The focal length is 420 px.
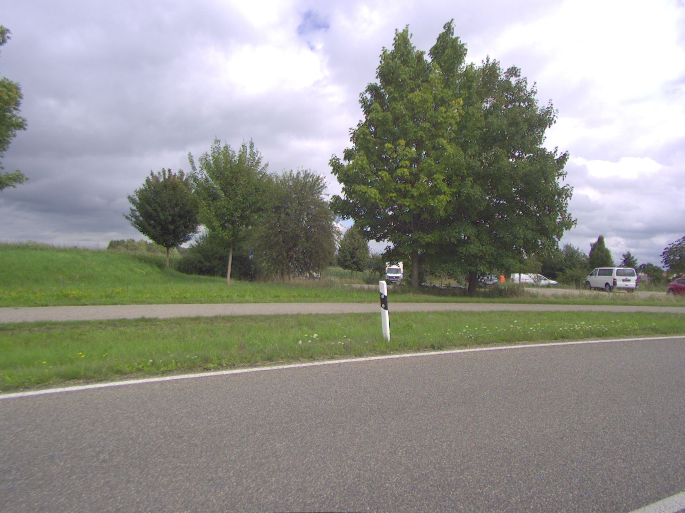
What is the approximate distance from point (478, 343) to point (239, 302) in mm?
6472

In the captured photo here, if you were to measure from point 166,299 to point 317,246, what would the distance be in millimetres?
18394

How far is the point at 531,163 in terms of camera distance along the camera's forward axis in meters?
16.5

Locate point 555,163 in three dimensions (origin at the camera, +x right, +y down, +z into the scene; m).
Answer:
(9.52, -3.99, 19.37)

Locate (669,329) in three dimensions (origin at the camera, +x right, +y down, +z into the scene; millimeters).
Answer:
(6937, 1501, 9261)

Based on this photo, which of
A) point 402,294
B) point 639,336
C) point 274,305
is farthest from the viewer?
point 402,294

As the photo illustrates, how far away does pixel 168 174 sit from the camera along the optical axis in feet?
92.0

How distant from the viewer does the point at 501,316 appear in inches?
461

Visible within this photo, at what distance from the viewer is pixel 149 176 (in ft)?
93.3

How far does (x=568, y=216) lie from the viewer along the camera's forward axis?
20009mm

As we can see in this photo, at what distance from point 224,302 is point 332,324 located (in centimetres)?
342

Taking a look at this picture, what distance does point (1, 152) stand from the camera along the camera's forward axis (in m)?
11.7

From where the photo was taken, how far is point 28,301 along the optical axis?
9495 millimetres

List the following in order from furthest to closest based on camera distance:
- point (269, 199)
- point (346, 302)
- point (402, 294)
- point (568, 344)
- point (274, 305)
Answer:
point (269, 199)
point (402, 294)
point (346, 302)
point (274, 305)
point (568, 344)

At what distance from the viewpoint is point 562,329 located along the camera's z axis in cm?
825

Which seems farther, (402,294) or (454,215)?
(454,215)

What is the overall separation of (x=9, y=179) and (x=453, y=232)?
49.5 feet

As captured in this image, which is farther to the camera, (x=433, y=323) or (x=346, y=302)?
(x=346, y=302)

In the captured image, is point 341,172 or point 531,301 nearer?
point 531,301

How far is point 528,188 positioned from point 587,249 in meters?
42.9

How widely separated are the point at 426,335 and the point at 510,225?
1165 centimetres

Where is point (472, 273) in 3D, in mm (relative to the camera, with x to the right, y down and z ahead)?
(6057, 785, 19960)

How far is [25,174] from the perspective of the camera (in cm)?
1255
